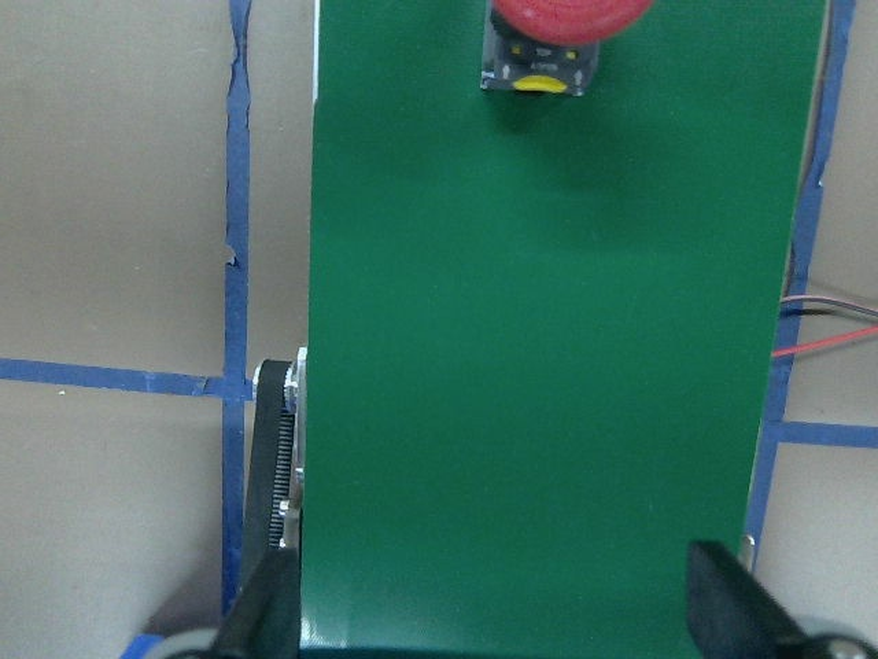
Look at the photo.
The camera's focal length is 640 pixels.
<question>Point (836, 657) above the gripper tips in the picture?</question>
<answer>no</answer>
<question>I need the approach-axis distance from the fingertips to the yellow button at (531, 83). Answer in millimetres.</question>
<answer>32</answer>
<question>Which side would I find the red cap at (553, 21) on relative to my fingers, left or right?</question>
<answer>right</answer>
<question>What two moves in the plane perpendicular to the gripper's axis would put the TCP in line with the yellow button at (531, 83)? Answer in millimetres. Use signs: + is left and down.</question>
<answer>-13, -124</answer>
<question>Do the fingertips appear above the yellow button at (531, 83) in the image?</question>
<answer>no</answer>
